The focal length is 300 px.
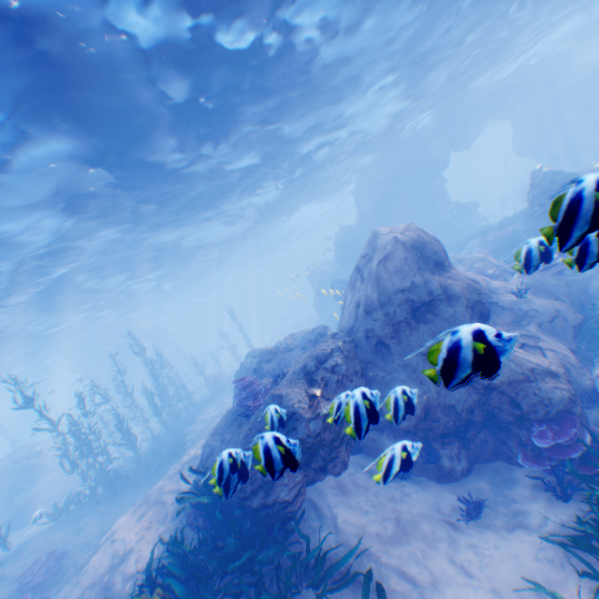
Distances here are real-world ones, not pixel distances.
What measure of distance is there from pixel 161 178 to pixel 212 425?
519 inches

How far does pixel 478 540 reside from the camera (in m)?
5.48

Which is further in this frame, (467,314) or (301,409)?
(467,314)

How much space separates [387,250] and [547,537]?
6.34 meters

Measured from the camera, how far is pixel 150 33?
24.8 feet

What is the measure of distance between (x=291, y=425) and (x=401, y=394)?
7.81 feet

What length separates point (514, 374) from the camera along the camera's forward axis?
6180 millimetres

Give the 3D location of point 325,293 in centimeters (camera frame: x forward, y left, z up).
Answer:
(1788, -154, 36)

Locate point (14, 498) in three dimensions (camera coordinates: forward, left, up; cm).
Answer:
(2217, 2110, -1472)

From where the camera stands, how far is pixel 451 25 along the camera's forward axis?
568 inches

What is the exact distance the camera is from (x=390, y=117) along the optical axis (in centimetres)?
2172

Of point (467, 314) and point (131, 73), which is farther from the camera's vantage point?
point (131, 73)

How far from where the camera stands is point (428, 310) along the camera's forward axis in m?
7.32

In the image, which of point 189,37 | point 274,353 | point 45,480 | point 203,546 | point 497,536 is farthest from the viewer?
point 45,480

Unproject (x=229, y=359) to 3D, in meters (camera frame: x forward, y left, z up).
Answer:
(48.16, 11.21, -9.71)

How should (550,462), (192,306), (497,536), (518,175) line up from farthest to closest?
(192,306)
(518,175)
(550,462)
(497,536)

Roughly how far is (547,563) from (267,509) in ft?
15.8

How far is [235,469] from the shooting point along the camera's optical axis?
386cm

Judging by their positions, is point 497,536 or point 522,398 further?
point 522,398

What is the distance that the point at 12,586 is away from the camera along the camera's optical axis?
1105 cm

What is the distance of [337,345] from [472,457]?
416cm

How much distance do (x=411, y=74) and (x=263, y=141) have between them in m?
9.55

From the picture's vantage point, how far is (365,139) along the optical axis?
23453mm
